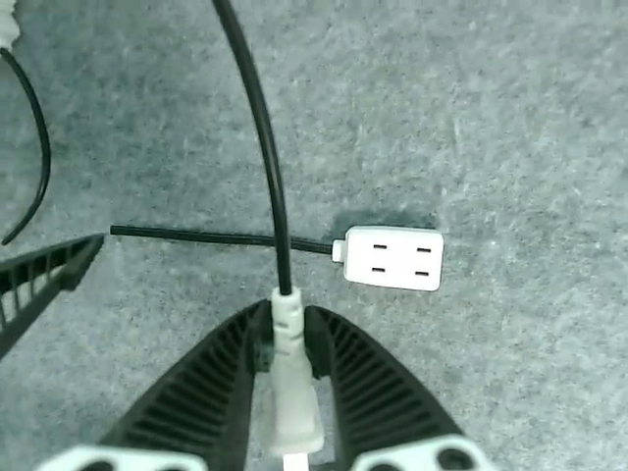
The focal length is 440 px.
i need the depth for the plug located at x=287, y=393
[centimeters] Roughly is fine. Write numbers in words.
twelve centimetres

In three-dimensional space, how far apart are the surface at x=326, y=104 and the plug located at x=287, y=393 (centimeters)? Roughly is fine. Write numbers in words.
sixteen centimetres

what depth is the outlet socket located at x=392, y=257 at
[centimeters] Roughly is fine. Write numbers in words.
twenty-three centimetres

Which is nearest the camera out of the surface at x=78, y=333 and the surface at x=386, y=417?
the surface at x=386, y=417

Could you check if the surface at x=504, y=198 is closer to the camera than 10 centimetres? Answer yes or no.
no

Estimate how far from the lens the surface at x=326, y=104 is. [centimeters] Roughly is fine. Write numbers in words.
twenty-three centimetres

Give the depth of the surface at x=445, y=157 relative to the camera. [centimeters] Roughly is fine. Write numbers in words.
twenty-three centimetres

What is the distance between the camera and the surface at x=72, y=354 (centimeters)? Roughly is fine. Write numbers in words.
twenty-eight centimetres

